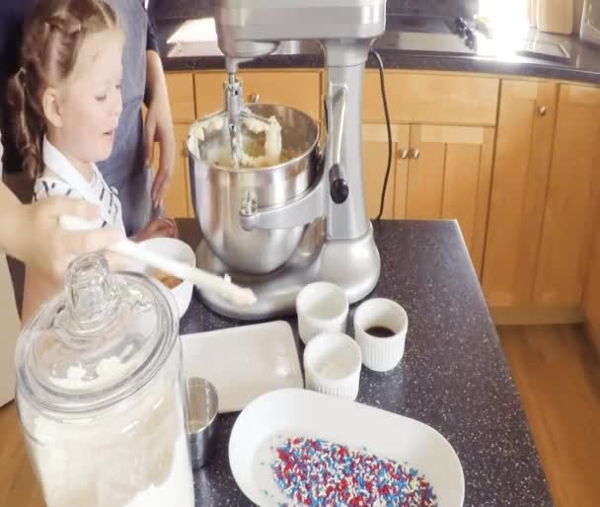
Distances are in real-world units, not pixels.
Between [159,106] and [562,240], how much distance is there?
1.31m

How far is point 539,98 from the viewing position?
6.42ft

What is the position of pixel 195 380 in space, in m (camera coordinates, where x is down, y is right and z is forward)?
(0.15, -0.12, 0.85)

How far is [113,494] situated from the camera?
635mm

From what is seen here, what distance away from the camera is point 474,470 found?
79 cm

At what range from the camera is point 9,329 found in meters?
1.98

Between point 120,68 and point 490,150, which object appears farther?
point 490,150

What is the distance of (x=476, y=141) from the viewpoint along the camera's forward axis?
2.05 metres

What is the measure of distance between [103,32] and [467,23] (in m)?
1.47

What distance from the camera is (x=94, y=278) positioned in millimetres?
601

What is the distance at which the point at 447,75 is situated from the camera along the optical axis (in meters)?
1.95

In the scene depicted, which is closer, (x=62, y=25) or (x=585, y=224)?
(x=62, y=25)

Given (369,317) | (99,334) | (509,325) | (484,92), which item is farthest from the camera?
(509,325)

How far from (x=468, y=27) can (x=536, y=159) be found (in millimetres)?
449

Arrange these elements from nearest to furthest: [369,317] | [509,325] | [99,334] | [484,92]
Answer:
[99,334]
[369,317]
[484,92]
[509,325]

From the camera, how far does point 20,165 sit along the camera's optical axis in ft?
3.59

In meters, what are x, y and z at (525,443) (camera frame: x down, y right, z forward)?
(0.21, 0.25, 0.82)

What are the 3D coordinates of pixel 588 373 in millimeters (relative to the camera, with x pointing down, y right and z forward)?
(350, 842, 2141)

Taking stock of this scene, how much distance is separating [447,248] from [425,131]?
950 mm

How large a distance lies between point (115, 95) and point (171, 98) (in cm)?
97

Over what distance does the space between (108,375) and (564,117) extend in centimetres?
169

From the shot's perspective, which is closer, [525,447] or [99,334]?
[99,334]

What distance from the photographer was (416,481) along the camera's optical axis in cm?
78
